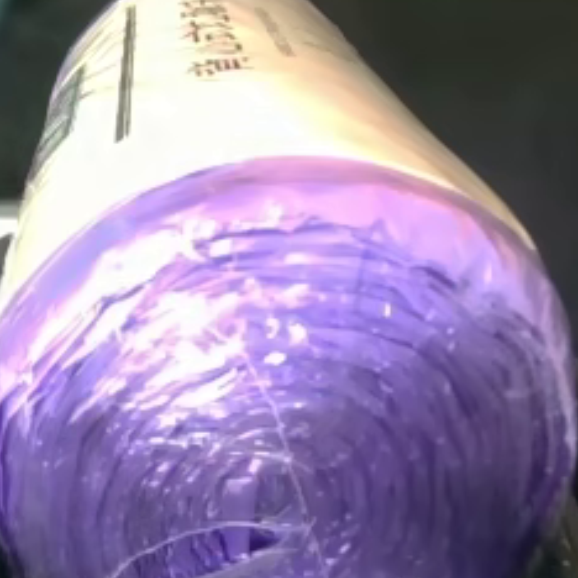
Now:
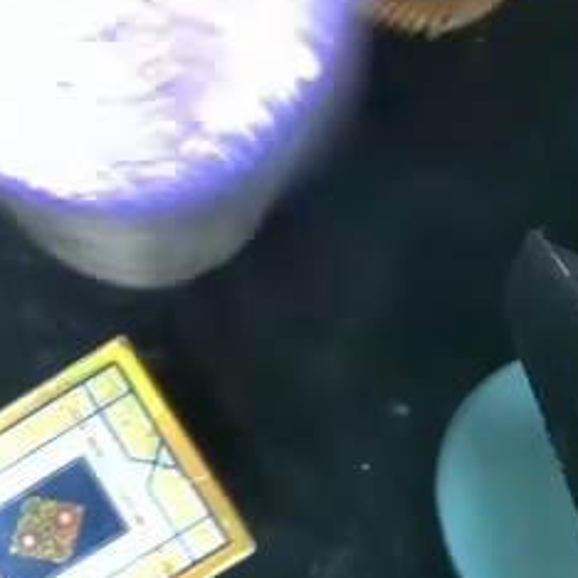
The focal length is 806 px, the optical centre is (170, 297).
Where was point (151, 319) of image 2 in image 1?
out of view
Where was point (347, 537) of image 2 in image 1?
out of view
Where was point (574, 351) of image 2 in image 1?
on the gripper
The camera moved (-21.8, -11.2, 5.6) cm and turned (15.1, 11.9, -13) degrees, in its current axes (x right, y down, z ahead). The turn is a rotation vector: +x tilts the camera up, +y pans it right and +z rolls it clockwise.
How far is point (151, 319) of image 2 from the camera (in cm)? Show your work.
Match in image 1: out of view, so can't triangulate
Depth ≈ 21.1 cm
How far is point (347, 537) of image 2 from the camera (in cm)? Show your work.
Match in image 1: out of view, so can't triangulate
Depth ≈ 21.2 cm
